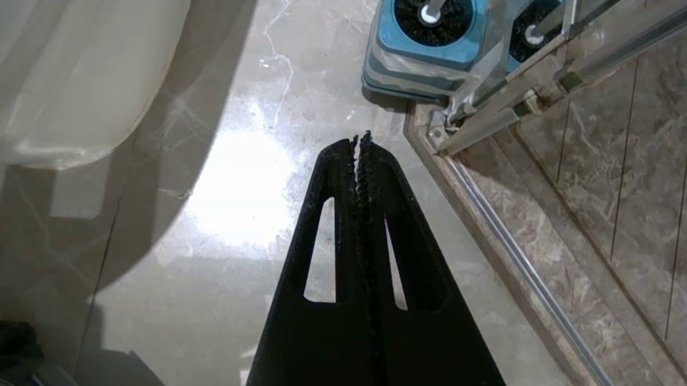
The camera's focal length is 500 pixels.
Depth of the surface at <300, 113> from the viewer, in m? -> 0.643
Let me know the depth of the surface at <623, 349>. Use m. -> 0.618
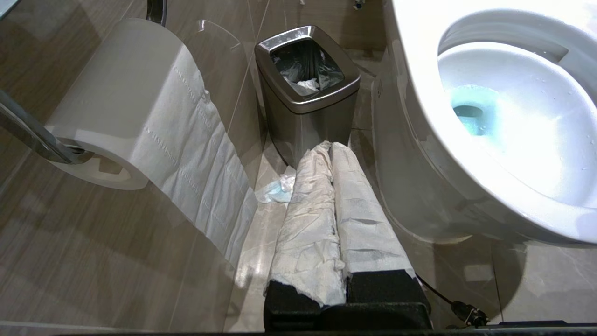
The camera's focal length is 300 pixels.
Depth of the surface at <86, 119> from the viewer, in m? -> 0.171
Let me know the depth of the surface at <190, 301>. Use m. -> 0.507
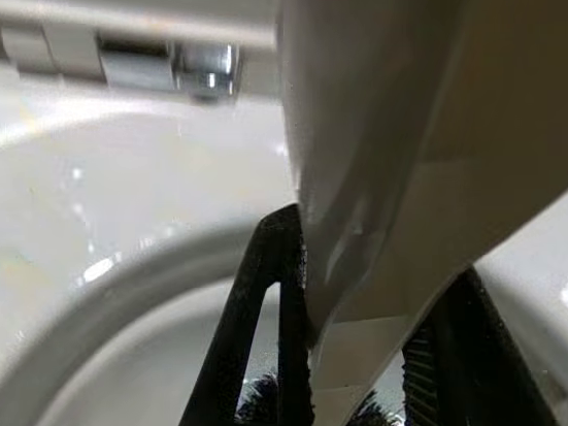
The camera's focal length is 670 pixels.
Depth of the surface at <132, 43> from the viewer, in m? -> 0.280
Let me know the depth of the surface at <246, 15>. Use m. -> 0.262
